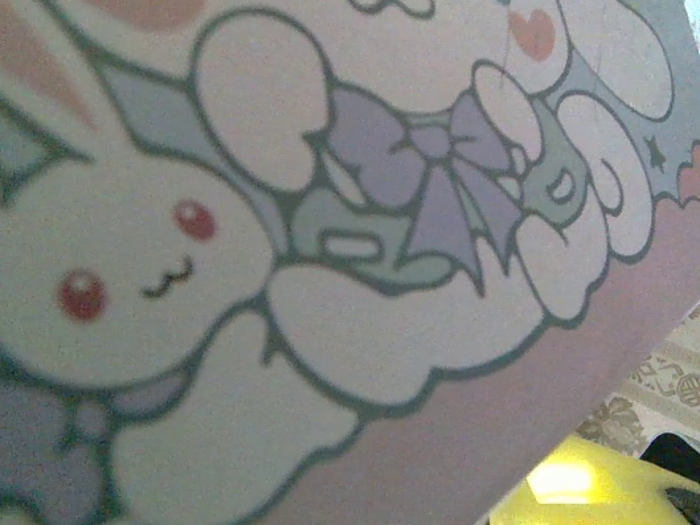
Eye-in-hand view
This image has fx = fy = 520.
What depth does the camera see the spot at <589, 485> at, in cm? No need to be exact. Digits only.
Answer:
6
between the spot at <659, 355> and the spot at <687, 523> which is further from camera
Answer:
spot at <659, 355>
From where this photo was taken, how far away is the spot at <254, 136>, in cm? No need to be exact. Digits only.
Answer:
4
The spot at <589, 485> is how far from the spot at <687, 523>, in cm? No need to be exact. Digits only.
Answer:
1
